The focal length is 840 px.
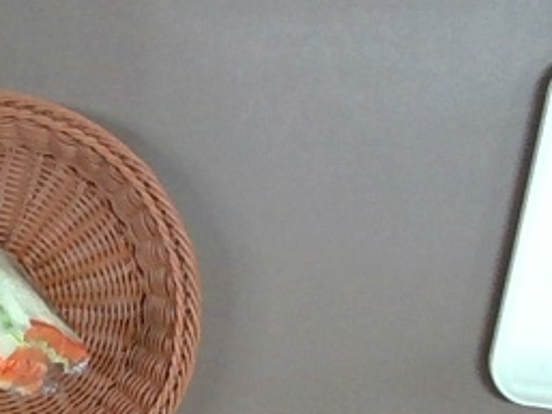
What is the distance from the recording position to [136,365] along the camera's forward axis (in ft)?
1.90

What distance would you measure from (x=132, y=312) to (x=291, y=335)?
0.12 m

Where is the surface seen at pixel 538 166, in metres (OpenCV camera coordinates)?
(0.188, -0.029, 0.643)

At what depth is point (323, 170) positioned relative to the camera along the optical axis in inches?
24.23

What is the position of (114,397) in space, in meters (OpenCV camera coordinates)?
(-0.114, 0.136, 0.579)

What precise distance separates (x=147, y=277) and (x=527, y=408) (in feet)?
1.02

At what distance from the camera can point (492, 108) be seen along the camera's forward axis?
0.64 metres

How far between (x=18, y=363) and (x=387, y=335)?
28.9 centimetres

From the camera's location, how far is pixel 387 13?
61.2cm

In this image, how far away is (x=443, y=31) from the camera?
62.1cm

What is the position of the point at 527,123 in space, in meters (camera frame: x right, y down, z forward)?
(0.180, -0.061, 0.641)

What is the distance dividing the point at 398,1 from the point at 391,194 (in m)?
0.14

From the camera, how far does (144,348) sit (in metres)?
0.58

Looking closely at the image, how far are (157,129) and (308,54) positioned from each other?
0.392 ft

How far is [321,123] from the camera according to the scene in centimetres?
61.1

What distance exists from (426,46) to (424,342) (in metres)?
0.22

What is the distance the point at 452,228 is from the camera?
0.64 m

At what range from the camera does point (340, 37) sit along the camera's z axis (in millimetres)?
607
